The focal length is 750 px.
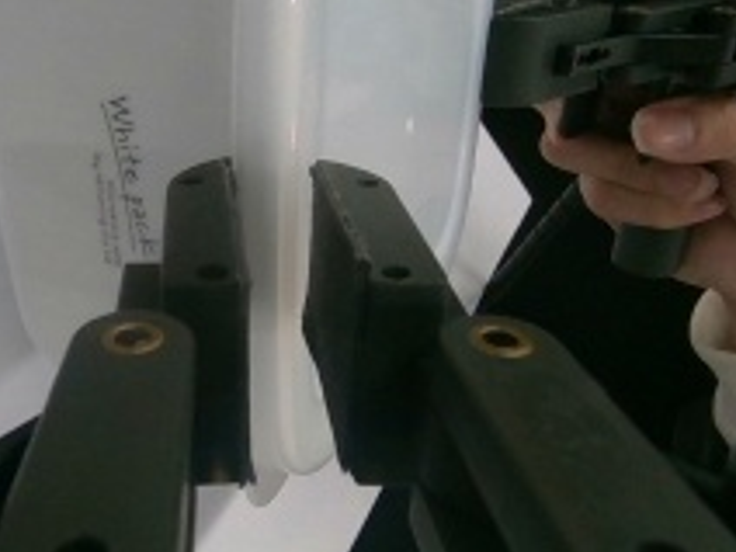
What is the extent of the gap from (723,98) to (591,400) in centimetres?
19.7

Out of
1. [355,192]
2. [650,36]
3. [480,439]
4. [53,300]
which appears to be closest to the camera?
[480,439]

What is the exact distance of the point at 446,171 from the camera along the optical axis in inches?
8.28

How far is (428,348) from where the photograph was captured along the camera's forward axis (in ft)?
0.278

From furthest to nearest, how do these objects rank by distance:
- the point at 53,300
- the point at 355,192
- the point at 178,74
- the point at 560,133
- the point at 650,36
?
the point at 560,133, the point at 650,36, the point at 53,300, the point at 178,74, the point at 355,192

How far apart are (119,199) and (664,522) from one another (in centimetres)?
12.0

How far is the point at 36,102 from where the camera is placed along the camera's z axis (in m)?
0.144

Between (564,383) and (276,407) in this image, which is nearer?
(564,383)

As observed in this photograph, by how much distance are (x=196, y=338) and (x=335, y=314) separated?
0.021 metres

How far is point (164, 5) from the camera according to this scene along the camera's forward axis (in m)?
0.121

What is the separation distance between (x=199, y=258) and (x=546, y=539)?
4.6 centimetres

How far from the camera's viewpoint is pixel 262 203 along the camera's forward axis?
118mm

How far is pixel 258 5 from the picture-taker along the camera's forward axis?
0.107m

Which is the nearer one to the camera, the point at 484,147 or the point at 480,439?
the point at 480,439

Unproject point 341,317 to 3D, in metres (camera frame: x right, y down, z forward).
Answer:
(-0.003, 0.005, 0.091)

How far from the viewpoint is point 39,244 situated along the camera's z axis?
0.162 m

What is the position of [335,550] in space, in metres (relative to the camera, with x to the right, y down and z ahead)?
(-0.012, 0.092, 0.258)

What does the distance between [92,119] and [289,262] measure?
0.052 meters

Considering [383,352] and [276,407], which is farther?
[276,407]

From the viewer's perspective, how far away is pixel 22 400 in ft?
0.594

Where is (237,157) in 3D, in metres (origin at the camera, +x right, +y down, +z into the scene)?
(-0.021, -0.019, 0.117)

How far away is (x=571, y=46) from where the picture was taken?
0.677 feet

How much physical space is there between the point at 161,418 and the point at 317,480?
8.33 inches
